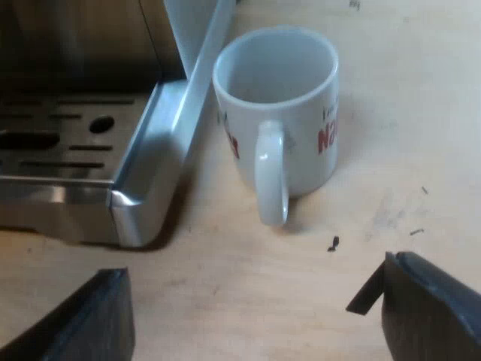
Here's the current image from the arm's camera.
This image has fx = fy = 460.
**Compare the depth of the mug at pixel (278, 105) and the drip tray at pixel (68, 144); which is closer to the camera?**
The mug sits closer.

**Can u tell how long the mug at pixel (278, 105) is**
around 5.4 inches

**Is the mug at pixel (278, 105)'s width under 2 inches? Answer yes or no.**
No

